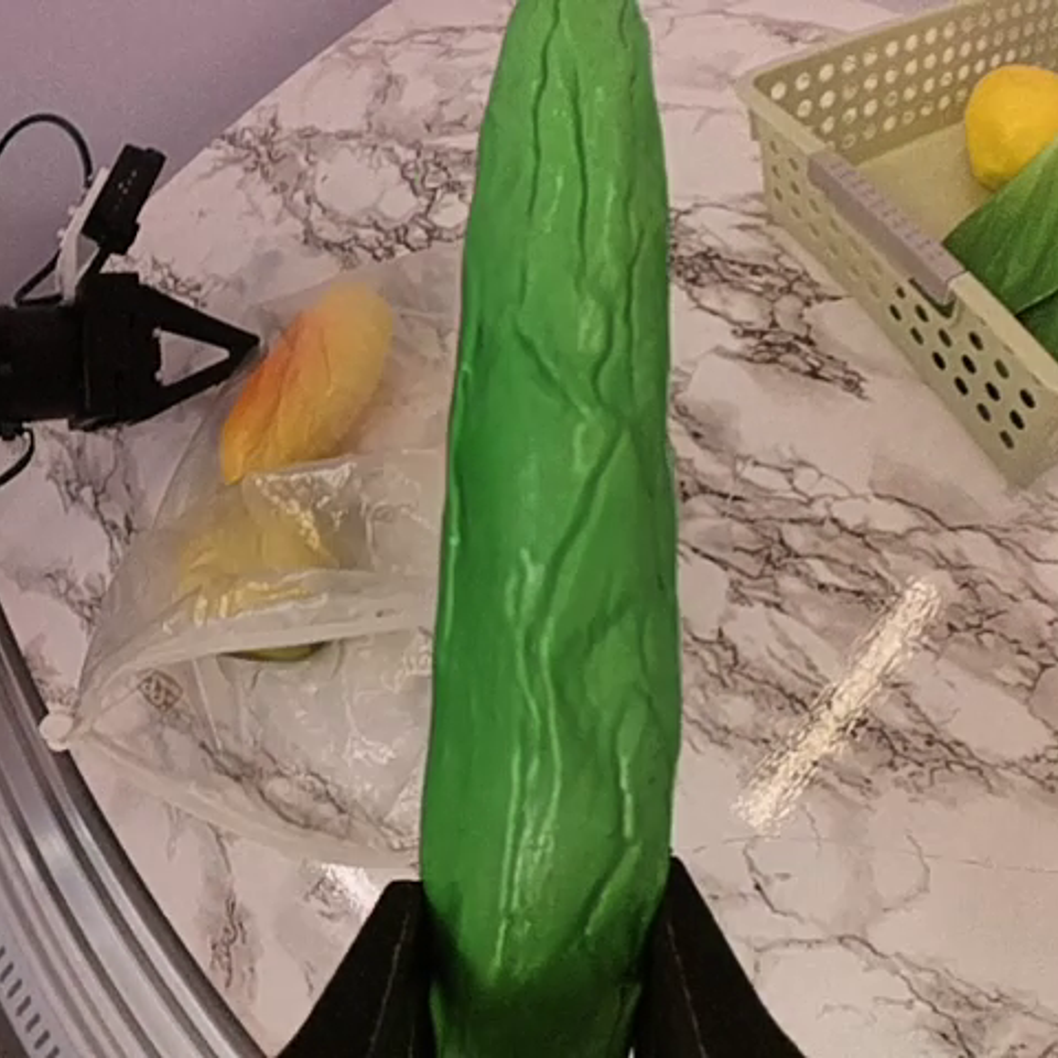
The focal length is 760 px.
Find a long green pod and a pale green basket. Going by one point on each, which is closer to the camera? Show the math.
Long green pod: pixel (556, 717), depth ≈ 7.1 cm
Pale green basket: pixel (856, 120), depth ≈ 32.3 cm
Comparison: 7.1 < 32.3
Answer: long green pod
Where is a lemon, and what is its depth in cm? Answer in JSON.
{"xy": [1021, 104], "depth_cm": 27.2}
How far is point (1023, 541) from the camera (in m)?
0.257
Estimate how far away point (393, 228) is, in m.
0.430
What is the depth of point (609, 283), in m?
0.078
